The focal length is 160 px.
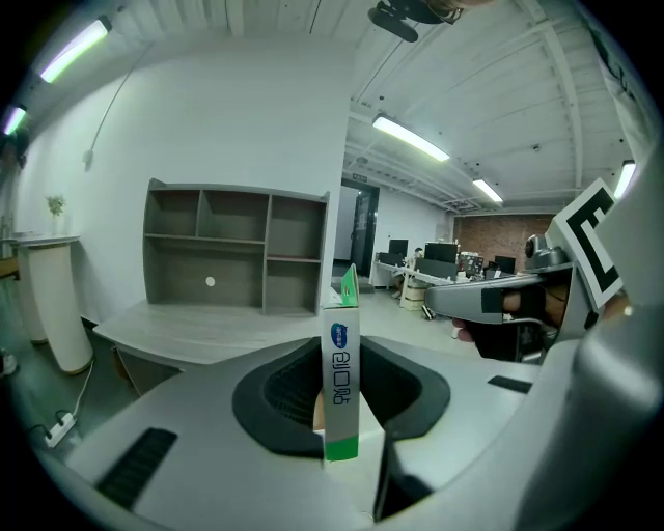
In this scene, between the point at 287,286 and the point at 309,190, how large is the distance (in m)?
0.523

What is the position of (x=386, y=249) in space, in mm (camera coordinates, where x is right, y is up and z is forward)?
(1417, 347, 4038)

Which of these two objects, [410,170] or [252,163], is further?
[410,170]

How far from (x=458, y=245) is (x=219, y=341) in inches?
108.56

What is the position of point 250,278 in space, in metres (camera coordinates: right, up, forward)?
(-0.422, -0.082, 0.745)

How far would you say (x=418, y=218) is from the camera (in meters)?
4.179

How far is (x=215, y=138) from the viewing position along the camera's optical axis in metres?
0.559

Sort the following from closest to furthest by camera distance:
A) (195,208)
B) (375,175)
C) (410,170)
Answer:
(195,208) < (410,170) < (375,175)

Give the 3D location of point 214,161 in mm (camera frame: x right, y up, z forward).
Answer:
(-590, 503, 586)

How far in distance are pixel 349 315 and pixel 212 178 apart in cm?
90.3

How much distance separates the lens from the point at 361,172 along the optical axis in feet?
10.145

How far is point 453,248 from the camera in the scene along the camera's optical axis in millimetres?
2001

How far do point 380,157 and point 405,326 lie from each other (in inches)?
112.91

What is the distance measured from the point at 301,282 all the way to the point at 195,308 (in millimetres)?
561

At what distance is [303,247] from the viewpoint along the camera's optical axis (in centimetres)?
80.4

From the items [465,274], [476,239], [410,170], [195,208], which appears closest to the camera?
[195,208]

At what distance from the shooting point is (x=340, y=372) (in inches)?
3.38

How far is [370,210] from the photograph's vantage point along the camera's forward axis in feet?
12.884

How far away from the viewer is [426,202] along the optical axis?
419.0 centimetres

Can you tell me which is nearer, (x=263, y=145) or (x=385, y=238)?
(x=263, y=145)

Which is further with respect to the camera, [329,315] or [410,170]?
[410,170]

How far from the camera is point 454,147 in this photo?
71.18 inches

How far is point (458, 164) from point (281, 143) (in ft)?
10.249
